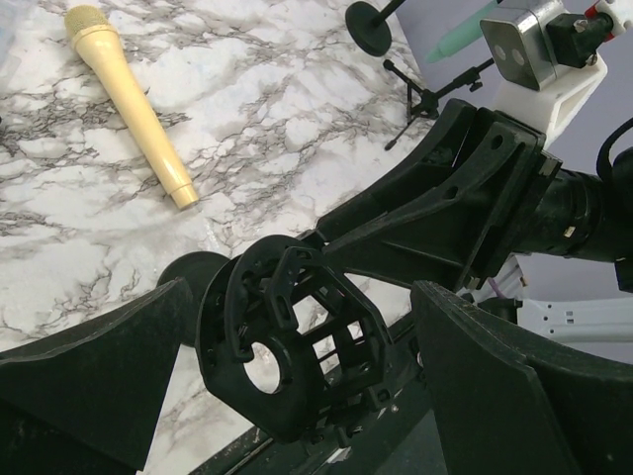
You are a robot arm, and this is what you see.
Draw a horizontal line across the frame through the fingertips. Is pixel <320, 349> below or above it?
In the frame, pixel <320, 349> is below the fingertips.
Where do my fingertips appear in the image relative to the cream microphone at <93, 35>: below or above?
In the image, the fingertips are below the cream microphone at <93, 35>.
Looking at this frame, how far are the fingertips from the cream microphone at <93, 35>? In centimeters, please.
Straight-line range from the fingertips to the cream microphone at <93, 35>: 41.3 cm.
